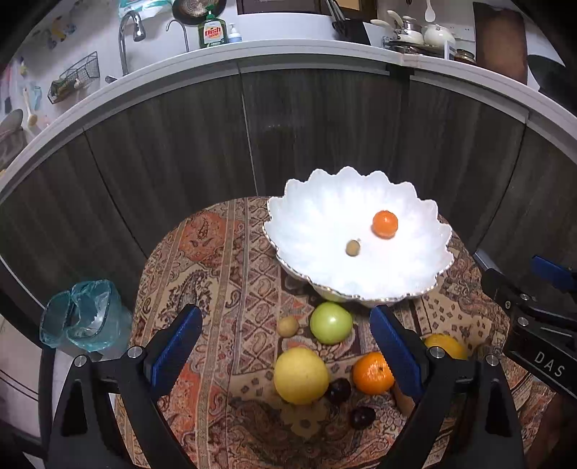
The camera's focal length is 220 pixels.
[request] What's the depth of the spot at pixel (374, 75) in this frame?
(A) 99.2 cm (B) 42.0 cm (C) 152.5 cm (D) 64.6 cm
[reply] B
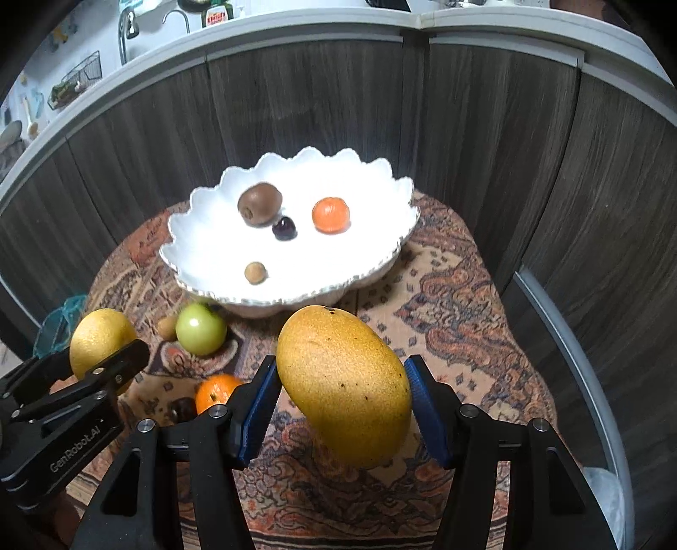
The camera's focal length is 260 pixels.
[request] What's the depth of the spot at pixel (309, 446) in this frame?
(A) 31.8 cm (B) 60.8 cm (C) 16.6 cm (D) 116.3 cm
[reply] C
